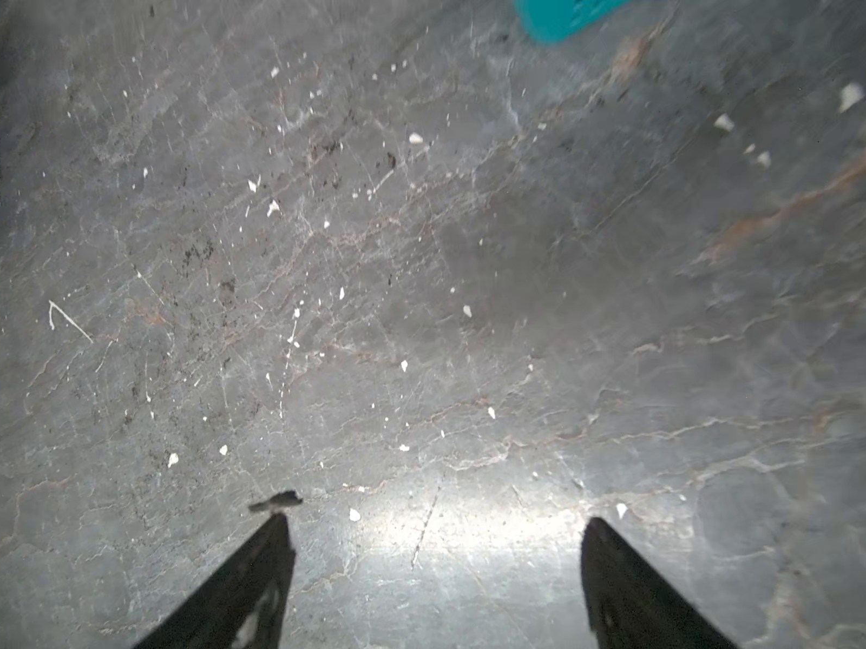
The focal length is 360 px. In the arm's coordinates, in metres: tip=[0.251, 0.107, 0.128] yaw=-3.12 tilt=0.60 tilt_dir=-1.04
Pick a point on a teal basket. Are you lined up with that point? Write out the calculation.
Teal basket: at (552, 25)
Spot straight below the gripper: (502, 427)
Offset right in the image ~ 0.032 m
Offset up in the image ~ 0.207 m
Image right, in the arm's axes = (cos(yaw), sin(yaw)) = (cos(-3.12), sin(-3.12)) = (-1.000, -0.022)
Image up, in the arm's axes = (-sin(yaw), cos(yaw)) = (0.022, -1.000)
Move = offset right * image right + offset up * image up = 0.032 * (-1.000, -0.022) + 0.207 * (0.022, -1.000) = (-0.027, -0.208) m
New position = tip + move = (0.251, 0.107) + (-0.027, -0.208) = (0.224, -0.101) m
Distance to move = sqrt((-0.027)**2 + (-0.208)**2) = 0.210 m
Lined up (within 0.02 m)? 0.210 >= 0.02, so no
